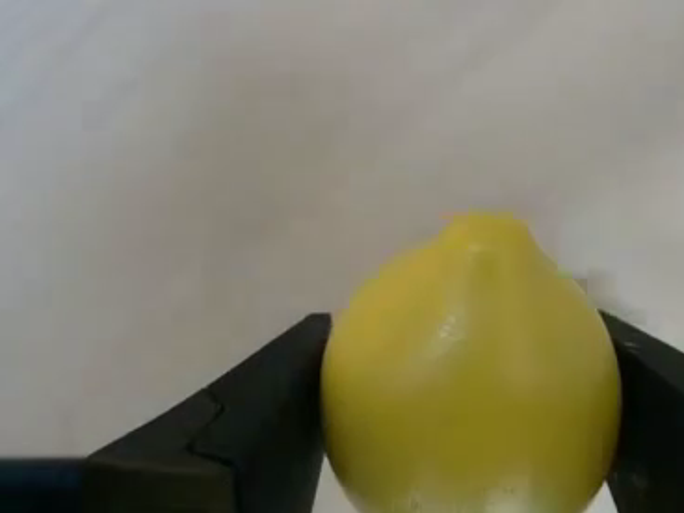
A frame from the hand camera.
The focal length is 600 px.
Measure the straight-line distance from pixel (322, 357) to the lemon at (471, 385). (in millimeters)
Just about 28 mm.
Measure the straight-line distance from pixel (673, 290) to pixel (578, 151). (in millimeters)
Just about 59 mm.
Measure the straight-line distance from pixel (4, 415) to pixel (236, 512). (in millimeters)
Just about 109 mm.
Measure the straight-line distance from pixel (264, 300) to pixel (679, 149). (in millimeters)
Just about 127 mm.
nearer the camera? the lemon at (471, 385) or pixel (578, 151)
The lemon at (471, 385).
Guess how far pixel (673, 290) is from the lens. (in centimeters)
Close to 18.3 cm.
